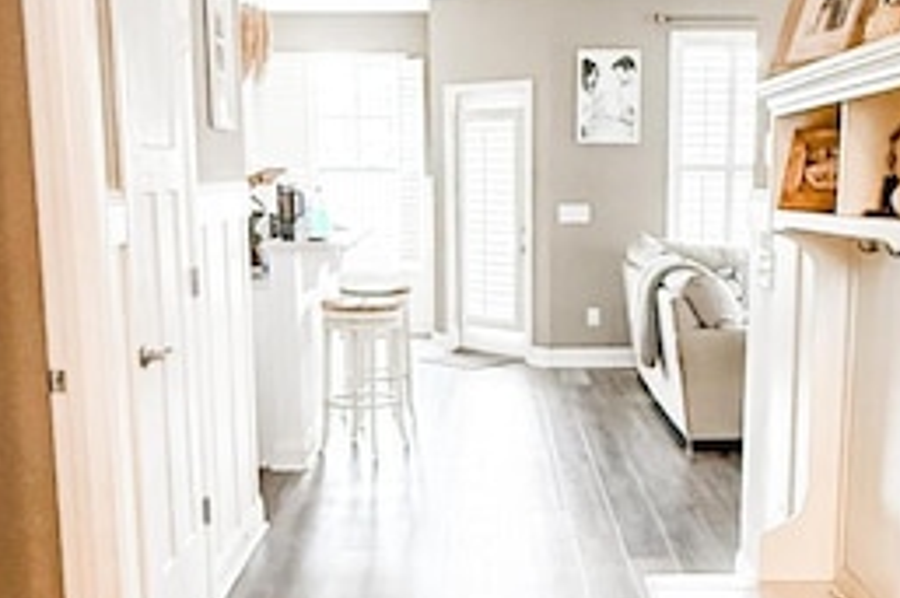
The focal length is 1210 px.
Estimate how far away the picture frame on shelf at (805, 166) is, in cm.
255.1
